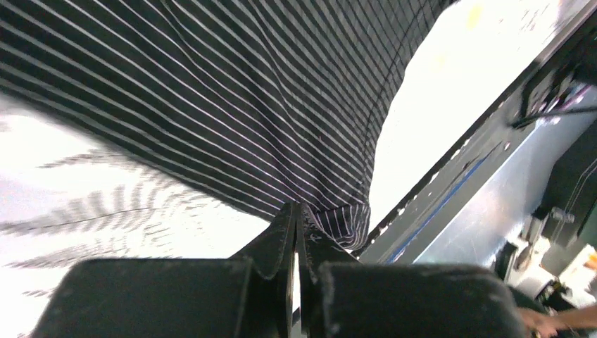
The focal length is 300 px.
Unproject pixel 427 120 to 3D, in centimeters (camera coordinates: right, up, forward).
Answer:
(10.7, 4.3, 25.3)

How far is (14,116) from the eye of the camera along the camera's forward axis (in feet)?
0.34

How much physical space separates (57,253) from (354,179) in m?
0.17

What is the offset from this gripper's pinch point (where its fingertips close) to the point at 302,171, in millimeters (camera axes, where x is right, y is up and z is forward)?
(4, 19, 42)

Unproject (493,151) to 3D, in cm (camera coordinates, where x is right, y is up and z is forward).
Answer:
(23.4, 2.5, 36.2)

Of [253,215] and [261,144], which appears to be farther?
[253,215]

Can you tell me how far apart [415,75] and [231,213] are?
158 millimetres

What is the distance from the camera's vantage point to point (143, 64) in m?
0.12

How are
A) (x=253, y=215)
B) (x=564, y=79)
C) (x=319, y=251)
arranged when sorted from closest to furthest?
(x=319, y=251), (x=253, y=215), (x=564, y=79)

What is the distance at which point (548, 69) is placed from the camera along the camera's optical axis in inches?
12.87

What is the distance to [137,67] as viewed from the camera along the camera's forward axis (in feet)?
0.38

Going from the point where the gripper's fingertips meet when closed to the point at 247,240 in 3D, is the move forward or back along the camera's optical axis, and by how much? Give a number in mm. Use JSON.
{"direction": "forward", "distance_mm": 49}

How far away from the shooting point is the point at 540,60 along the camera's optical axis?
1.052ft

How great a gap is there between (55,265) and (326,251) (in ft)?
0.42

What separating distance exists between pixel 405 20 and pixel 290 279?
170 mm

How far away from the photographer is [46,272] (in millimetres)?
134

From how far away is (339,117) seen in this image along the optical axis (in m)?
0.19

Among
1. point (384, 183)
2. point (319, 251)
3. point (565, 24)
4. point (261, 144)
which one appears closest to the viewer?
point (319, 251)

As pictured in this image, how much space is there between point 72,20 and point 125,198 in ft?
0.24

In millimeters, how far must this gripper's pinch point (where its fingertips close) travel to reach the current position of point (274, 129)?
46

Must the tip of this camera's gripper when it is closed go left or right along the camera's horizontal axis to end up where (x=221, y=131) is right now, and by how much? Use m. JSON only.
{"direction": "left", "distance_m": 0.037}

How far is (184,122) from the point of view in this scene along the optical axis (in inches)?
5.33

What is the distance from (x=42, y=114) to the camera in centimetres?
10.6

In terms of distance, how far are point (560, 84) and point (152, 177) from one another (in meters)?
0.43

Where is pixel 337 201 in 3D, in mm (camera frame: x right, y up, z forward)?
(27, -21, 221)

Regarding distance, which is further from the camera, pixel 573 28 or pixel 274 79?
pixel 573 28
